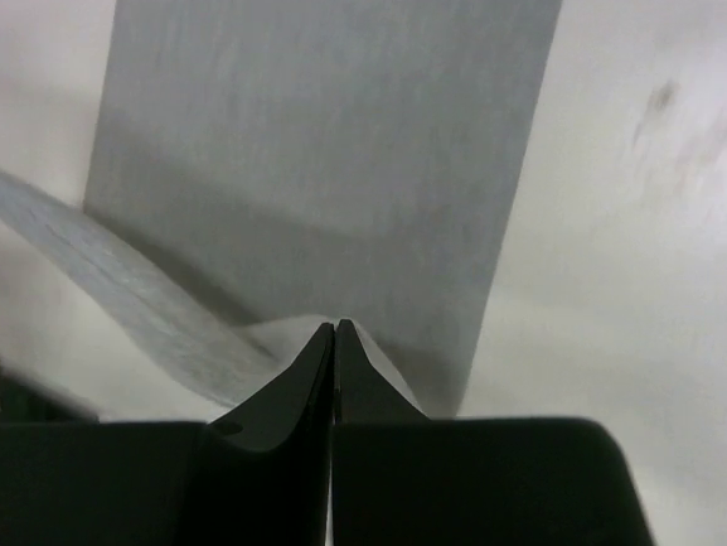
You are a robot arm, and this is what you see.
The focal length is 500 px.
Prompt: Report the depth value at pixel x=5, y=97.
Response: Estimated at 521 mm.

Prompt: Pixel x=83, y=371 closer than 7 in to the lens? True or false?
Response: False.

